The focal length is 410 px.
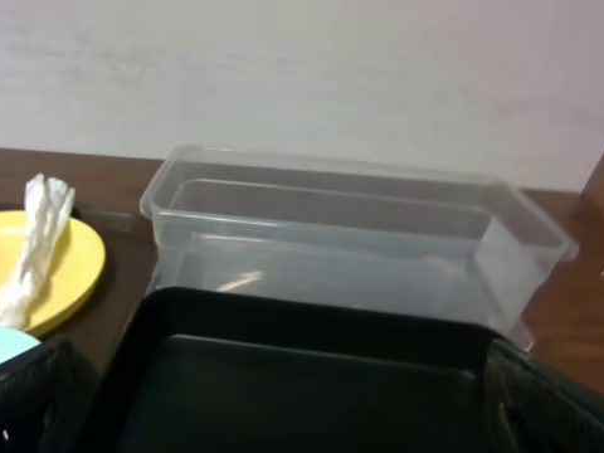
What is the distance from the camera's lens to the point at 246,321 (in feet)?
0.997

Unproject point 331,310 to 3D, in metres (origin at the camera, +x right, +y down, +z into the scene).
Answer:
(0.021, 0.061, 0.300)

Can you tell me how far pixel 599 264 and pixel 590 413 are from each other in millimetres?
527

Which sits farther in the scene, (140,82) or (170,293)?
(140,82)

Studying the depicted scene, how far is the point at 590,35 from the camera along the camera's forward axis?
0.561m

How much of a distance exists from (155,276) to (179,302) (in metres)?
0.067

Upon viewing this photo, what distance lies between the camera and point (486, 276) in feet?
1.030

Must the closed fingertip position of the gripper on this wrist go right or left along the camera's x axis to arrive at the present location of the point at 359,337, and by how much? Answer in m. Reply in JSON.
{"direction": "right", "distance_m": 0.049}

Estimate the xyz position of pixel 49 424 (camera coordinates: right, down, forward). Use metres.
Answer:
(-0.053, 0.042, 0.082)

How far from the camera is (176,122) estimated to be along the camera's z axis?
567 mm

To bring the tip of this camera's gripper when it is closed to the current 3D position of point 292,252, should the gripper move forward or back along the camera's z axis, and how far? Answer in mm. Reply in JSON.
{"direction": "forward", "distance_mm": 197}

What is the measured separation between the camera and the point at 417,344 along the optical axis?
1.024ft

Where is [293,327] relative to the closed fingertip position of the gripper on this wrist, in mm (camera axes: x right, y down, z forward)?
(0, 41, 211)

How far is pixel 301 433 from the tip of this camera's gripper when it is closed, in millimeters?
187

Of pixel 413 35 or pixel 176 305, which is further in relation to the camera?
pixel 413 35

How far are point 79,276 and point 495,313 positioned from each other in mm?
350

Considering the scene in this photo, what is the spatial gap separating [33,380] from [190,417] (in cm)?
20.0

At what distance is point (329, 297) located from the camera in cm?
32.8

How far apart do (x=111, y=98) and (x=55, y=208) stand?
230mm

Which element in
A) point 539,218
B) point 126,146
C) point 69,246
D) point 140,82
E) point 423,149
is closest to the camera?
point 539,218

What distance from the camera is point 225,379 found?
11.08 inches

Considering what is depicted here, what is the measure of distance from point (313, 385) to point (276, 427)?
43mm

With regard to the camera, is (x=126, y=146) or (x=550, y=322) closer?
(x=550, y=322)

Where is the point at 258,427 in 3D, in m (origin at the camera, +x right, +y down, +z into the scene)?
(-0.028, 0.126, 0.255)

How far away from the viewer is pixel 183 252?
0.290 metres

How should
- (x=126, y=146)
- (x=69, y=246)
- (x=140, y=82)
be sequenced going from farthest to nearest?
(x=126, y=146) → (x=140, y=82) → (x=69, y=246)

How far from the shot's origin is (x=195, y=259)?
29.6 centimetres
